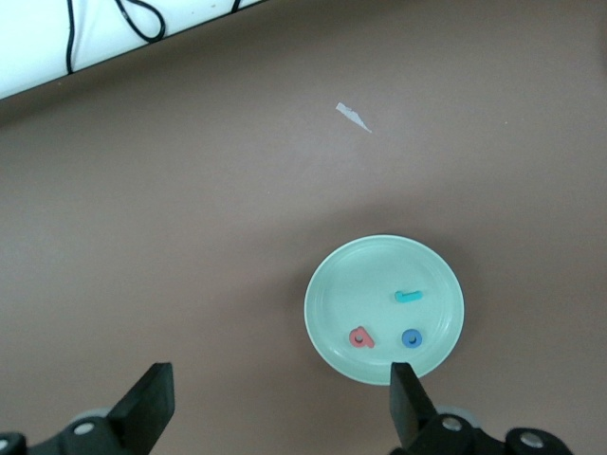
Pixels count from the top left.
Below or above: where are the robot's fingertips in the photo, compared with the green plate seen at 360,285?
In the photo, the robot's fingertips are below the green plate seen at 360,285.
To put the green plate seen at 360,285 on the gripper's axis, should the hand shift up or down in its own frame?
You'd move down.
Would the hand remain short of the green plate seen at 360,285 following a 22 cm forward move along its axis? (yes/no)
yes
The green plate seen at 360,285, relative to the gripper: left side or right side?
Should be right.
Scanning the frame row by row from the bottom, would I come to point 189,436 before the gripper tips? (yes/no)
Yes.
